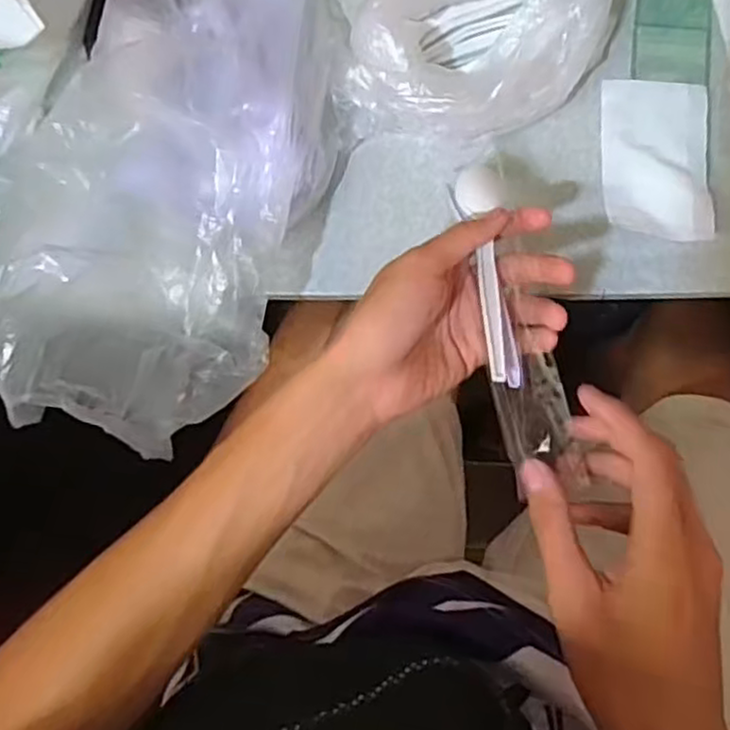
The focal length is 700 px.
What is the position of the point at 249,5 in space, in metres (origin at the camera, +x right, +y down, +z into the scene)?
(-0.081, -0.255, 0.474)

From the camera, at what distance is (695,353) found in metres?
0.55

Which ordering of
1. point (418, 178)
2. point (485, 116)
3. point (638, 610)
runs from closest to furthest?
point (638, 610)
point (485, 116)
point (418, 178)

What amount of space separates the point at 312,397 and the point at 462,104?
0.710ft

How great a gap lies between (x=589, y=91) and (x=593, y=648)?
371mm

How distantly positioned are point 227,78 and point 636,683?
1.349 feet

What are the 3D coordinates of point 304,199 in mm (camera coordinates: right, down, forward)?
(-40, -114, 470)

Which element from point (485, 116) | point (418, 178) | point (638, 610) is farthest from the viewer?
point (418, 178)

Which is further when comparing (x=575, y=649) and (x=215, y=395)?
(x=215, y=395)

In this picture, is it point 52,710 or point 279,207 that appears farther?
point 279,207

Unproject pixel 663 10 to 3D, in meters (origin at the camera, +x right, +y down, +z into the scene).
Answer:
(0.227, -0.269, 0.473)

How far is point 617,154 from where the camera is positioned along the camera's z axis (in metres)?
0.47

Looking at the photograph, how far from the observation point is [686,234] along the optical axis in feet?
1.47

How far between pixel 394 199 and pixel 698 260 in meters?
0.23

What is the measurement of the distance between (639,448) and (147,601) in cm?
24.3

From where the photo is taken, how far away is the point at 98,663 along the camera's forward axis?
35.9 cm

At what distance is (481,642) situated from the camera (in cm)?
42.0

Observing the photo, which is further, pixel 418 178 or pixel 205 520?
pixel 418 178

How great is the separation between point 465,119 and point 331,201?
0.12m

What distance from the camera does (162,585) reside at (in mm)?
366

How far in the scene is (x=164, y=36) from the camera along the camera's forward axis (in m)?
0.46

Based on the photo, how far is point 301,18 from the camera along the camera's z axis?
1.554ft

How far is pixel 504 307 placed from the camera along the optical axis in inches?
15.33
